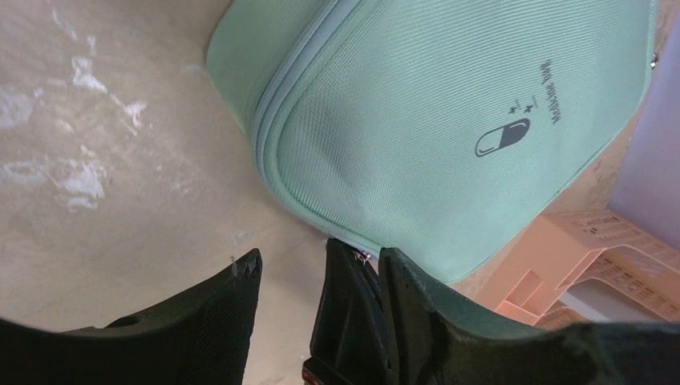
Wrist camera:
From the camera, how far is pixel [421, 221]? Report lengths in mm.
approx. 212mm

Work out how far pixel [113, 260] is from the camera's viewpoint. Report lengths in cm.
approx. 23.0cm

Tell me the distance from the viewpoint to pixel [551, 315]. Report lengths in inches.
approx. 30.3in

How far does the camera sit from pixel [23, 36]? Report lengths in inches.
approx. 5.7in

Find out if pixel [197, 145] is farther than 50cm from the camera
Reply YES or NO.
NO

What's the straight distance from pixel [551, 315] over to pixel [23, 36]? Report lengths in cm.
approx. 93.2cm

